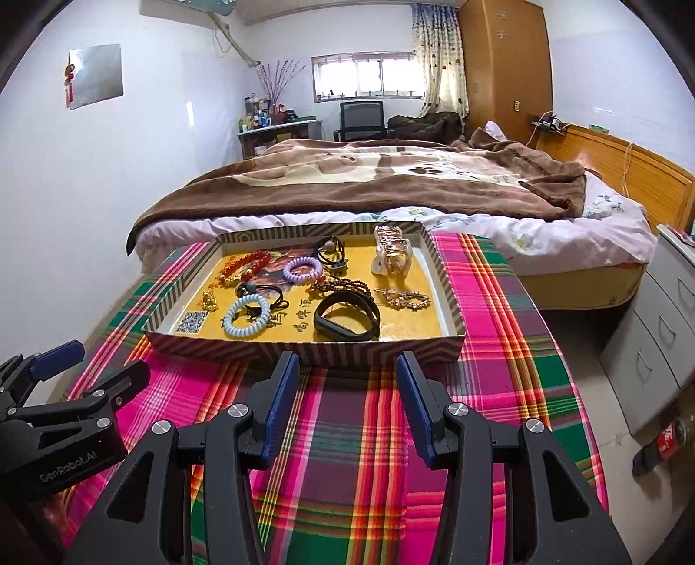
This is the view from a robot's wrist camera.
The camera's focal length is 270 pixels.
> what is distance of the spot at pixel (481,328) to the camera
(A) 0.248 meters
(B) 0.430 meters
A
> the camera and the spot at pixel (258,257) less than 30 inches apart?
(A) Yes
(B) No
A
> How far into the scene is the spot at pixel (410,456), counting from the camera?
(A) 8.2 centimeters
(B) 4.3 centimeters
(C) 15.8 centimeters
C
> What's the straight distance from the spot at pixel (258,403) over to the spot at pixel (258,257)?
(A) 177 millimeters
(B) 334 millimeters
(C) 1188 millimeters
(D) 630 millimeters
B
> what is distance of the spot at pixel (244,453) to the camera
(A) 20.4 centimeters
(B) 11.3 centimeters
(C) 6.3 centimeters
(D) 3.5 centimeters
C
